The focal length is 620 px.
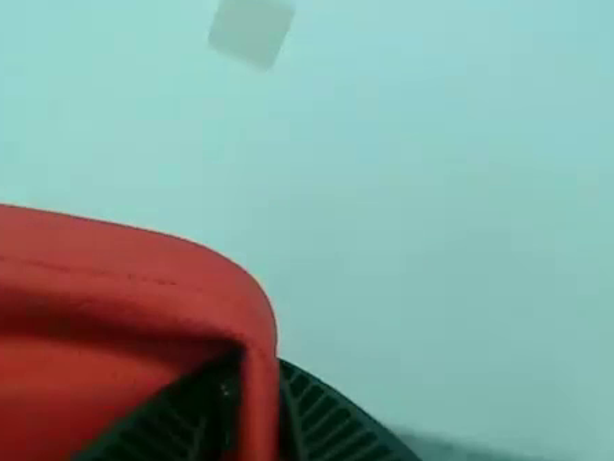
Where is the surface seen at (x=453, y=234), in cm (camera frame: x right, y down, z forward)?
(14.0, 0.4, 59.1)

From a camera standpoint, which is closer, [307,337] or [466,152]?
[466,152]

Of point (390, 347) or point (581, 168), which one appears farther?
point (390, 347)

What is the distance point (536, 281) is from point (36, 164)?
0.481m

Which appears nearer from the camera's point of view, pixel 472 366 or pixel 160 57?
pixel 160 57

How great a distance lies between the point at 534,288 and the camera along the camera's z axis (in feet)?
2.038

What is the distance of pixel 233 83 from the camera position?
0.522m

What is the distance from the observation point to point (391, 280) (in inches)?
23.95

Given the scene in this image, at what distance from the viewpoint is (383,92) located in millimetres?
532

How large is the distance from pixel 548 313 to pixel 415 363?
5.73 inches

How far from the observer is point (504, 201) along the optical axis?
0.580 meters

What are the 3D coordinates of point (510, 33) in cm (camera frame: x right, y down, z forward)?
(16.7, -16.2, 51.9)

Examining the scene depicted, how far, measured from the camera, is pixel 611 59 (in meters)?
0.533

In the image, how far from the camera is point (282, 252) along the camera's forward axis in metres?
0.589

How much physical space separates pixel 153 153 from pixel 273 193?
0.110 metres

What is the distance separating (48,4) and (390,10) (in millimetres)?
267

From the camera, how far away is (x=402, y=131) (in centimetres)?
54.7

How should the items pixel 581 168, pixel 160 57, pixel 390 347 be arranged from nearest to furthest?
pixel 160 57
pixel 581 168
pixel 390 347

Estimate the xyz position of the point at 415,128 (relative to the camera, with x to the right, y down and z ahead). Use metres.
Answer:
(0.095, -0.089, 0.547)

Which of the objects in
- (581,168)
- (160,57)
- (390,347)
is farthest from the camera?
(390,347)

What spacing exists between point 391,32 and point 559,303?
1.061ft

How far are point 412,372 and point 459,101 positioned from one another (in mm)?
289

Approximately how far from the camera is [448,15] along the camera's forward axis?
0.511m
